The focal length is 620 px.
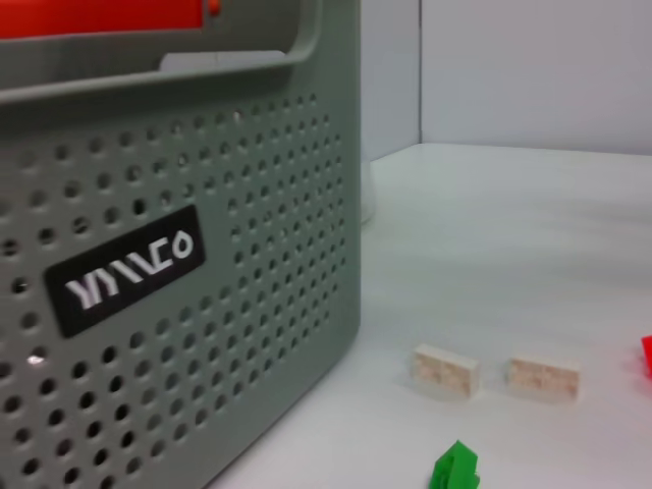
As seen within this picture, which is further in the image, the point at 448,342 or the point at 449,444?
the point at 448,342

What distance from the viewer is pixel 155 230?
0.633ft

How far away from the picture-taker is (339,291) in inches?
12.00

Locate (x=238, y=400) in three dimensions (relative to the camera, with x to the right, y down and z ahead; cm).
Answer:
(-3.1, 5.9, 24.1)

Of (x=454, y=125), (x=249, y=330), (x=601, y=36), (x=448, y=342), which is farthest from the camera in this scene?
(x=454, y=125)

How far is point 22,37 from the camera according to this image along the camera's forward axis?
0.397 metres

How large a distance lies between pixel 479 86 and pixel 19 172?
2.461ft

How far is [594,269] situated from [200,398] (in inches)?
12.50

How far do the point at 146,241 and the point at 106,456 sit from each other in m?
0.067

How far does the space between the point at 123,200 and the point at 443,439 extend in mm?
170

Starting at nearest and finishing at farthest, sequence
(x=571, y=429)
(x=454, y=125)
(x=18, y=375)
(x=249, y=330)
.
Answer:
(x=18, y=375) → (x=249, y=330) → (x=571, y=429) → (x=454, y=125)

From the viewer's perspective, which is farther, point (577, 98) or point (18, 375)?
point (577, 98)

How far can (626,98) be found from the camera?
74.1 cm

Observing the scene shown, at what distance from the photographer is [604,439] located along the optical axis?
0.864ft

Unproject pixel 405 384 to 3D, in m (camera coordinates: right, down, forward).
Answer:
(0.043, 0.068, 0.310)

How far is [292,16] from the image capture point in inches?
13.04

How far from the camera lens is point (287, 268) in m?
0.259

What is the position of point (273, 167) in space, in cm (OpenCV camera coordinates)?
(-1.8, -3.2, 24.1)

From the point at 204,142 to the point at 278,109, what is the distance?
0.044 metres

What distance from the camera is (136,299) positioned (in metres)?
0.191

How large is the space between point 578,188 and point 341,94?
1.378ft

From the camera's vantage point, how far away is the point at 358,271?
32.1 cm
